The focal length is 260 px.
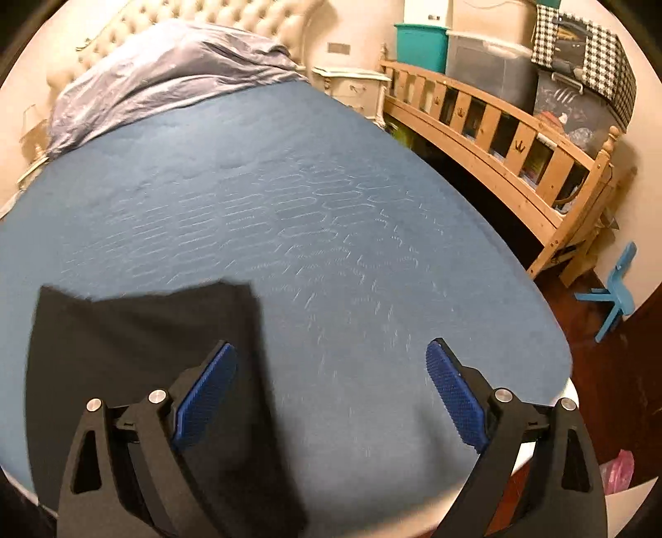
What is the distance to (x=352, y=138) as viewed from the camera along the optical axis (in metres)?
0.495

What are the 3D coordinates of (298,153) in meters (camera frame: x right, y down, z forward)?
(-0.062, -0.225, 0.422)

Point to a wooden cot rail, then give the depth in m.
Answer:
(496, 132), 0.881 m

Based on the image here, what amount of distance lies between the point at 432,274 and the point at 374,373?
12.6cm

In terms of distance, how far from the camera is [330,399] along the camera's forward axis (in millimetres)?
173

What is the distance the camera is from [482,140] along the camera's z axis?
0.949m

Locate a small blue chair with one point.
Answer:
[612, 294]

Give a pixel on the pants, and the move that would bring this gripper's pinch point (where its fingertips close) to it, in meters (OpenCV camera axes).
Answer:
(137, 352), offset (-0.156, 0.022, 0.024)

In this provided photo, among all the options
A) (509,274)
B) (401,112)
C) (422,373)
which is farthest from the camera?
(401,112)

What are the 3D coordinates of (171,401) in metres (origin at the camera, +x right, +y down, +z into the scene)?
(-0.053, 0.040, 0.065)

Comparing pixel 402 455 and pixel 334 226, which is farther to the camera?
pixel 334 226

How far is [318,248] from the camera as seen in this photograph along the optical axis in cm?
26.9

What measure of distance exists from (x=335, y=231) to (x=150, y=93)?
1.210 metres

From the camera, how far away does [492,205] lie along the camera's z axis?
108.6 centimetres

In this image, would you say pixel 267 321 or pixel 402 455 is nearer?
pixel 402 455

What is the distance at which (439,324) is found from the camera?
0.218 m

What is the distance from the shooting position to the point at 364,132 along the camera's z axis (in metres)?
0.529

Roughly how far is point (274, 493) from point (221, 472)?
0.118ft

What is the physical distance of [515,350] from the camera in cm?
20.2

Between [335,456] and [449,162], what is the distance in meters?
1.589
